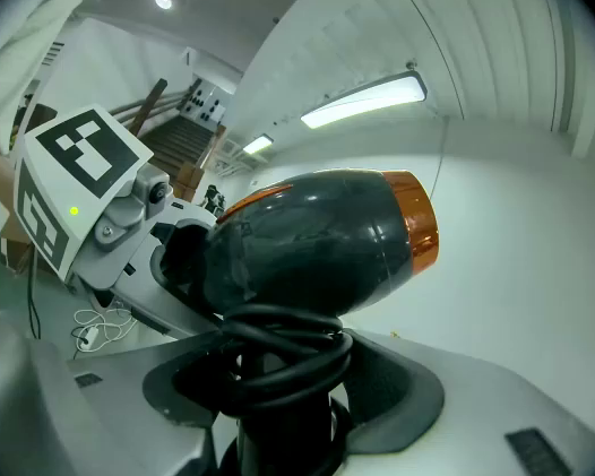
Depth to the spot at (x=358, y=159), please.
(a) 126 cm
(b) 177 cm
b
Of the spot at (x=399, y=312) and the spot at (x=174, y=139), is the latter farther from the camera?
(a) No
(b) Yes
b
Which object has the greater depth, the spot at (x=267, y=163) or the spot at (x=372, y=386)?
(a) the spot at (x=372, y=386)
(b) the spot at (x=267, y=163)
b
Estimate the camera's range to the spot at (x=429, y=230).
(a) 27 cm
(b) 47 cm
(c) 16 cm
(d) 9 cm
d
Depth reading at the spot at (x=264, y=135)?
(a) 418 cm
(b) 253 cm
b
